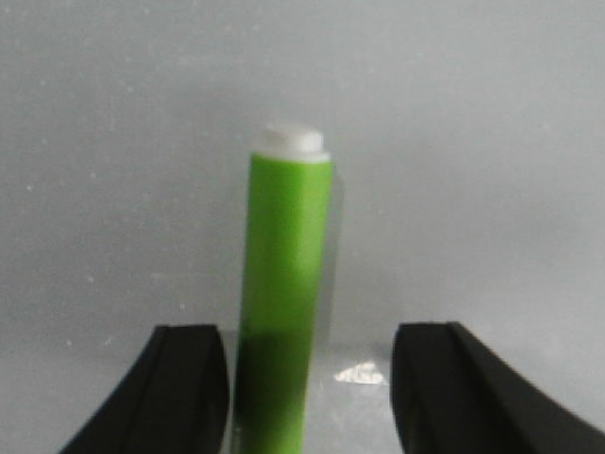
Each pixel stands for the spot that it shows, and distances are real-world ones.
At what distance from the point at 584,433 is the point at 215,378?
58 mm

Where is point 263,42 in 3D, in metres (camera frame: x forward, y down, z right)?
(0.110, -0.036, -0.008)

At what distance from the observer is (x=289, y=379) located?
11.0 centimetres

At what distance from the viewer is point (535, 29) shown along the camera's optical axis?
11.2 centimetres

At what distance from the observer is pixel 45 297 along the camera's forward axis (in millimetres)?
119

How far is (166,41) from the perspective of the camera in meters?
0.109

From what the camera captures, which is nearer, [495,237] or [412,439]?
[412,439]

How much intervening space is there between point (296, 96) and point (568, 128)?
2.20 inches

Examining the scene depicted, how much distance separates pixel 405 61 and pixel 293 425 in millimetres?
75

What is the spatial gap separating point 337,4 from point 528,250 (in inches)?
2.53

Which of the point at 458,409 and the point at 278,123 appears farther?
the point at 278,123

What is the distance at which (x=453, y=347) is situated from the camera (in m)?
0.101

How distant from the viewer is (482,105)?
0.115 metres

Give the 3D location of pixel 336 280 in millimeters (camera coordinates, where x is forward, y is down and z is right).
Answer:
(121, 11, 7)

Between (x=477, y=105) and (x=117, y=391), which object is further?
(x=477, y=105)

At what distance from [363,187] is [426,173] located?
0.044 ft

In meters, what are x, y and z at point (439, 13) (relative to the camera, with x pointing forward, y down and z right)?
(0.111, -0.042, 0.027)

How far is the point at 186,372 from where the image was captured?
0.306 feet

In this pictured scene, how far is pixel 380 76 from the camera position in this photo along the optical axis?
0.113m

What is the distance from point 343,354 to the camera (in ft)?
0.410

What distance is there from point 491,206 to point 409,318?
1.16 inches
